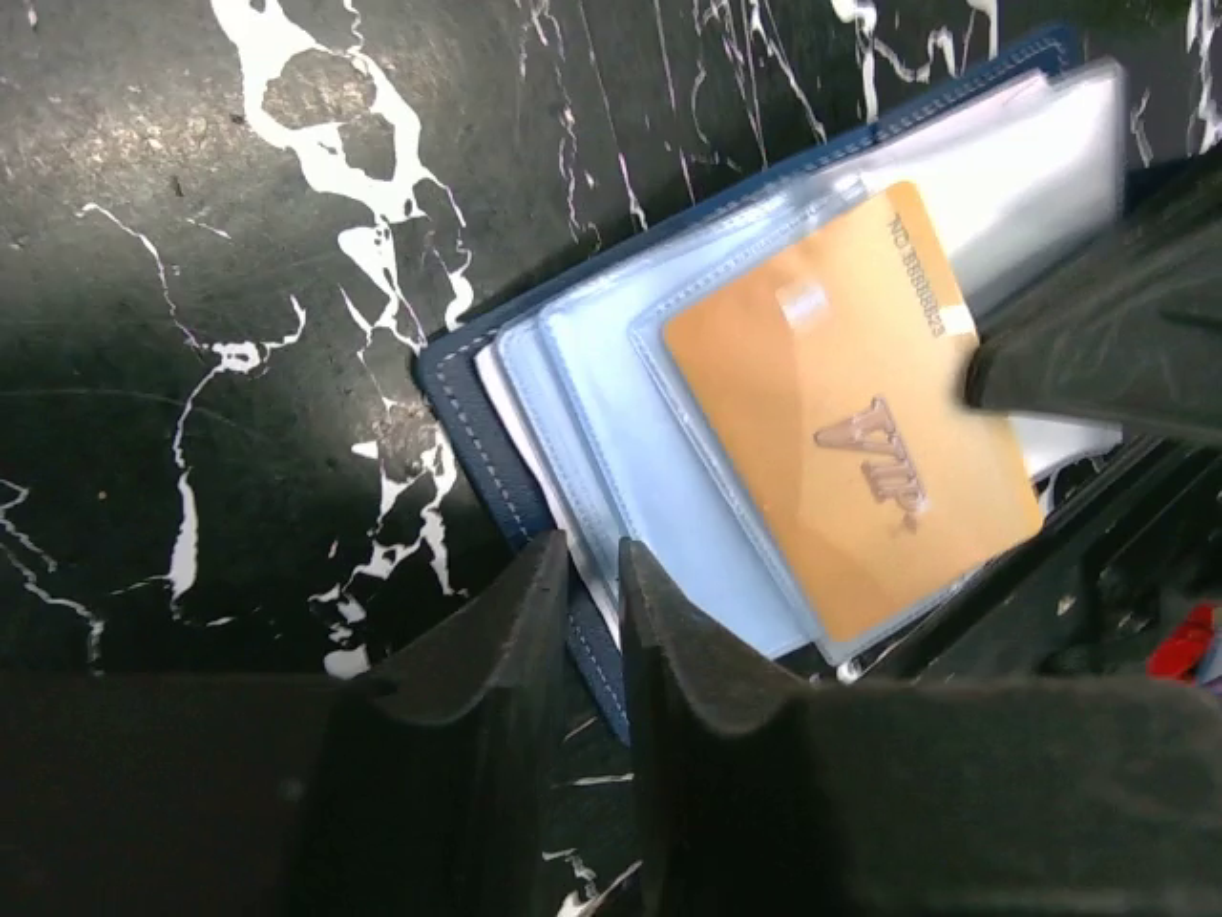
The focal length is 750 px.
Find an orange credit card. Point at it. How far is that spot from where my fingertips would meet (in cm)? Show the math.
Where the fingertips would meet: at (587, 556), depth ≈ 14.9 cm
Orange credit card: at (821, 363), depth ≈ 14.5 cm
Ahead = object depth − fingertip depth = 14.5 − 14.9 = -0.4 cm
Right of the fingertips ≈ 4.5 cm
Down from the fingertips ≈ -3.8 cm
Distance = √(ahead² + right² + down²) = √((-0.4)² + 4.5² + (-3.8)²) = 5.9 cm
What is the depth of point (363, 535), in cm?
13.3
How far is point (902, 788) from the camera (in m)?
0.031
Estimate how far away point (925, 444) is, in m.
0.151
